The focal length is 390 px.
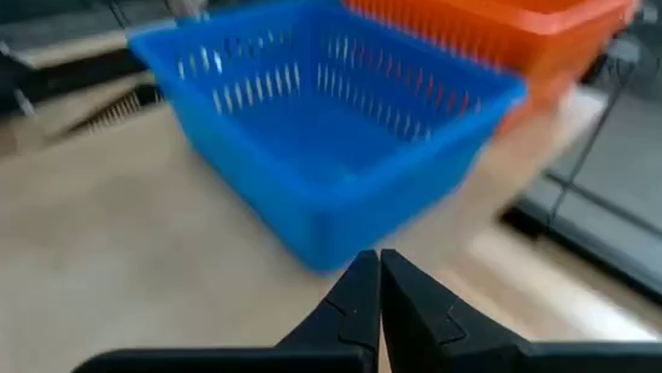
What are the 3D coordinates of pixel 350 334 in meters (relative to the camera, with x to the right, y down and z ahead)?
(0.003, 0.023, 0.061)

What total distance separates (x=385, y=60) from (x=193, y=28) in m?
0.11

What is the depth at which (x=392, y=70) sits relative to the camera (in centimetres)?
22.9

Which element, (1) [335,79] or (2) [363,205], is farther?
(1) [335,79]

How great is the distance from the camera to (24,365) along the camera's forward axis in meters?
0.14

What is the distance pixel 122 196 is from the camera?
0.650ft

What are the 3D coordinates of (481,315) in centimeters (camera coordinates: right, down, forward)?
(2.6, 2.2, 6.7)

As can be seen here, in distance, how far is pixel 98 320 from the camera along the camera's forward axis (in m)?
0.15

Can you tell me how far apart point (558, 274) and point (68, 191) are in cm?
37.4

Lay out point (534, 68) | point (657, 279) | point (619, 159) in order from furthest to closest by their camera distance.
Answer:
1. point (619, 159)
2. point (657, 279)
3. point (534, 68)

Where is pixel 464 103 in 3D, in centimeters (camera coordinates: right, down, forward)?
(6.8, -4.2, 19.7)

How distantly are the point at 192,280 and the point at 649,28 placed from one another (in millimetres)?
3154

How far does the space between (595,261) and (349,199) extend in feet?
1.06

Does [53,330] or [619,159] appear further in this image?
[619,159]

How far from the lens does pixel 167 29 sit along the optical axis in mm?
214

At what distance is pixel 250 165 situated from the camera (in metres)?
0.15

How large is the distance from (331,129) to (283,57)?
61 mm

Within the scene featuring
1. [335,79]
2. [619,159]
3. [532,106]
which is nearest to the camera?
[532,106]

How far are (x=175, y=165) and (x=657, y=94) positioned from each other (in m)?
3.05

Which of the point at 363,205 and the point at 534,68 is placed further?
the point at 534,68

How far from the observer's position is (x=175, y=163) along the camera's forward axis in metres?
0.22

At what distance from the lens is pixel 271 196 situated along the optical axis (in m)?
0.15

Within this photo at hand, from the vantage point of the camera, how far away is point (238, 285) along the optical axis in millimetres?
159
